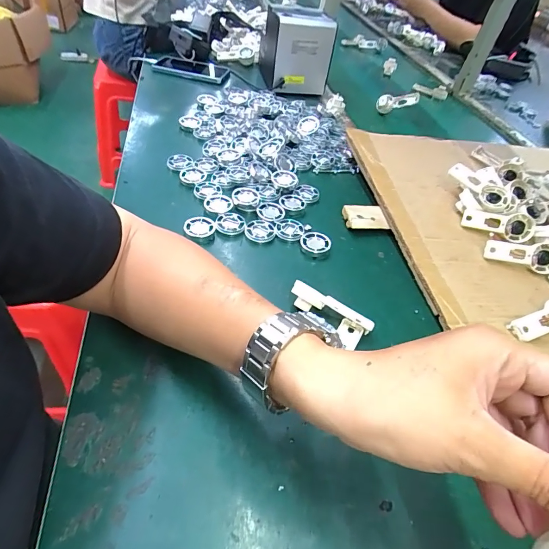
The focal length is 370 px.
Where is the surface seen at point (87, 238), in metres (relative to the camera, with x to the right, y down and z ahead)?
(-0.138, -0.027, 0.275)

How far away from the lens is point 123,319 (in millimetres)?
334

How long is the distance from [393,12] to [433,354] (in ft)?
7.900

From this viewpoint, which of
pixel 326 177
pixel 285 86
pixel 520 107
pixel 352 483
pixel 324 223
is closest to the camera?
pixel 352 483

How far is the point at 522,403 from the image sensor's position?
0.193 m

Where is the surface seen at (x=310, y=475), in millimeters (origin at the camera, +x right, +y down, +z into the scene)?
(29, 159, 293)

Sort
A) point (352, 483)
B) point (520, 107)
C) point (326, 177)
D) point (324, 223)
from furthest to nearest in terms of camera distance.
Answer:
point (520, 107), point (326, 177), point (324, 223), point (352, 483)

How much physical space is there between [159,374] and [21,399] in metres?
0.112

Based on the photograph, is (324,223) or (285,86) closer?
(324,223)

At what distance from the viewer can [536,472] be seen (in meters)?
0.159

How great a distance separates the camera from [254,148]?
0.612m

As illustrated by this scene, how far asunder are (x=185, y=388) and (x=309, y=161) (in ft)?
1.414

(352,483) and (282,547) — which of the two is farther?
(352,483)

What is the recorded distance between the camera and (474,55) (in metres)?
1.014

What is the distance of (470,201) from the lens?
0.530 m

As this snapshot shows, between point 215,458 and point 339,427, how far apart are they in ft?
0.511

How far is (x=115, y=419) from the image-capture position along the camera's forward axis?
0.306 metres

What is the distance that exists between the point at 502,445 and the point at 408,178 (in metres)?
0.500

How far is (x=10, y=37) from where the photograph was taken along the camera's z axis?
191.0 centimetres

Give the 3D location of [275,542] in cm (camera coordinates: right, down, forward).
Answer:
(0.1, 18.9, 26.1)

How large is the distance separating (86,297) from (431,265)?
38.0 centimetres

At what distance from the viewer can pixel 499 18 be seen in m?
0.951

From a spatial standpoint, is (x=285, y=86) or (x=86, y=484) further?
(x=285, y=86)
